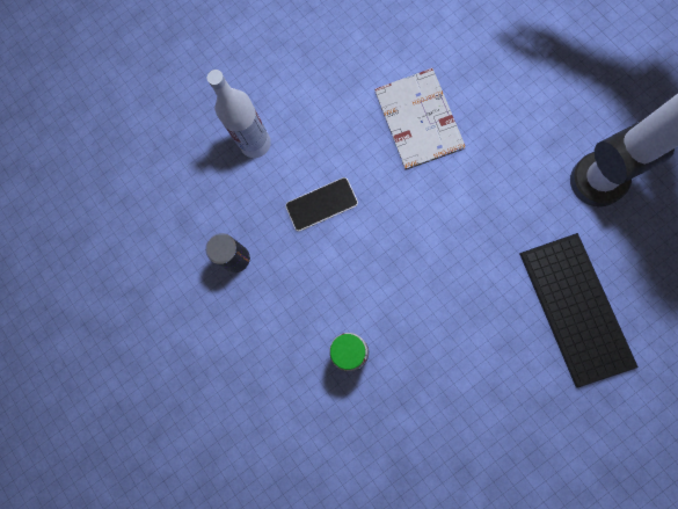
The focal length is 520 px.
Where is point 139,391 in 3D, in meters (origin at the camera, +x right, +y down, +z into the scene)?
(-0.449, 0.308, 1.170)

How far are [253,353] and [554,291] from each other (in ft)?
2.185

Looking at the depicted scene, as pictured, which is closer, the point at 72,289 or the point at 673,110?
the point at 673,110

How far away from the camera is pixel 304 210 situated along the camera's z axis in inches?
47.60

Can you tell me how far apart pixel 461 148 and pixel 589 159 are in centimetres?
27.1

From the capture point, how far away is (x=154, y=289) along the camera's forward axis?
1213mm

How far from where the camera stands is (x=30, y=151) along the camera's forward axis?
131.4 cm

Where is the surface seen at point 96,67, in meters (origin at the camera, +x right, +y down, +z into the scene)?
(-0.620, -0.478, 1.344)

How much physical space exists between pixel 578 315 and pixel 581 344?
6.0 cm

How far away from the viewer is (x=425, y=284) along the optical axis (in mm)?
1158

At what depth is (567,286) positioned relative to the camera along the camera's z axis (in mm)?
1116

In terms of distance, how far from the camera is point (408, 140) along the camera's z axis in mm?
1215

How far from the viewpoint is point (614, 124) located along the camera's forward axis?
1.190 metres

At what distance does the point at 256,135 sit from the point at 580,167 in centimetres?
70.7

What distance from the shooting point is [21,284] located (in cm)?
124.6

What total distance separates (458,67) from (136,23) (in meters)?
0.828

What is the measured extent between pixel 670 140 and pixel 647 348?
18.04 inches

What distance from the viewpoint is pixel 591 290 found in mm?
1107

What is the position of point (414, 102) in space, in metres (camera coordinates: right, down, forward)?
(0.176, -0.354, 1.232)
